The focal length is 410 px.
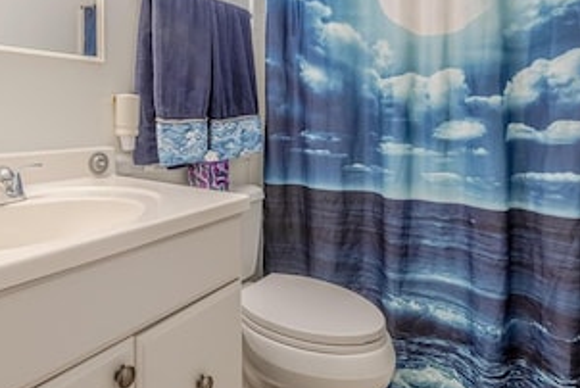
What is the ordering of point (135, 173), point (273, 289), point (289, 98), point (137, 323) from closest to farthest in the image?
point (137, 323)
point (135, 173)
point (273, 289)
point (289, 98)

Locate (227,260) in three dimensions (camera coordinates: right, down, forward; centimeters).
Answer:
(-13, 12, 84)

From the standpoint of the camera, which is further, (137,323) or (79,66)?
(79,66)

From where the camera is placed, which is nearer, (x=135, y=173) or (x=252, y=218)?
(x=135, y=173)

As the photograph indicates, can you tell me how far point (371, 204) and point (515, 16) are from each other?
76cm

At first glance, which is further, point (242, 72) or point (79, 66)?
point (242, 72)

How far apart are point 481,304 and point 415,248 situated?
232 millimetres

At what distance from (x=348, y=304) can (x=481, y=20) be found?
3.13ft

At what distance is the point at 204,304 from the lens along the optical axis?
0.79m

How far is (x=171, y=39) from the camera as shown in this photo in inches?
43.8

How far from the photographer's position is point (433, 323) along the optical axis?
5.04 ft

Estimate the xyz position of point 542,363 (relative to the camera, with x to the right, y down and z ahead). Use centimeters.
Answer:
(69, 45, 140)

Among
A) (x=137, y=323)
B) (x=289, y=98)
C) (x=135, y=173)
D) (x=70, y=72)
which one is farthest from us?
(x=289, y=98)

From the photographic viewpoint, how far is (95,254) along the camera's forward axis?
549mm

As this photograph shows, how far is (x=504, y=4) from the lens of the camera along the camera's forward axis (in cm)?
127

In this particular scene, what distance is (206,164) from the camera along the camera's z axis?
4.35 ft

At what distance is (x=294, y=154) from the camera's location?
65.2 inches

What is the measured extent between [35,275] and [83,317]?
0.36 ft

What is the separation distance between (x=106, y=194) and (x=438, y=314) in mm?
1137

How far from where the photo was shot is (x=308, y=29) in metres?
1.56

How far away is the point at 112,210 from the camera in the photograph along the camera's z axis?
87 cm

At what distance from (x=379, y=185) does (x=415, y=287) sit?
351 mm

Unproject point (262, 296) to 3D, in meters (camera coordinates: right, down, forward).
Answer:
(-0.10, 0.29, 1.33)
